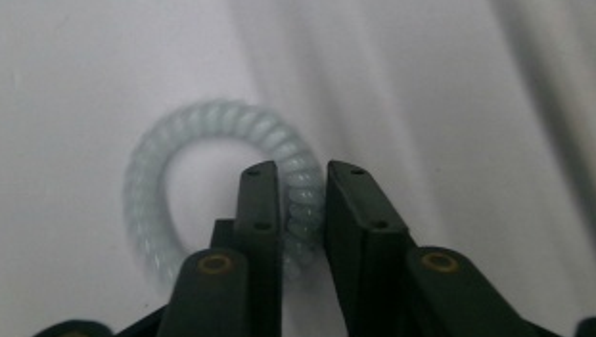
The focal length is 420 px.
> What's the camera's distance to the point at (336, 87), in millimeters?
116 millimeters
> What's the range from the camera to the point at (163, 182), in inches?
4.4 inches
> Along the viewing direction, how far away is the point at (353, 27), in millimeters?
118 millimeters
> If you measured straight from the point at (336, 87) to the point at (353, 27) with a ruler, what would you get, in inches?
0.7 inches
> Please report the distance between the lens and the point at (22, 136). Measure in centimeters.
11.0 centimeters
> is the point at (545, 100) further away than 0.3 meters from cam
no
